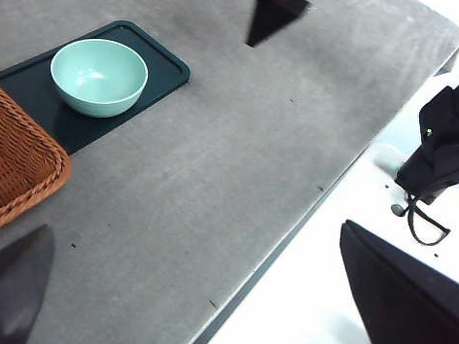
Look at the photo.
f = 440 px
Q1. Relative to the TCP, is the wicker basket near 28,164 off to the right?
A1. No

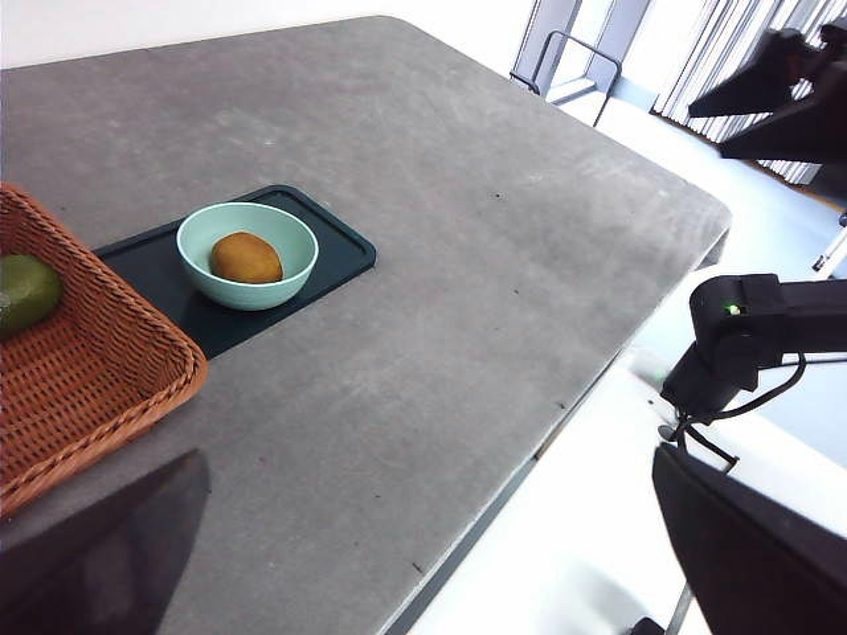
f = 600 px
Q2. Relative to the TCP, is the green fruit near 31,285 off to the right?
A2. No

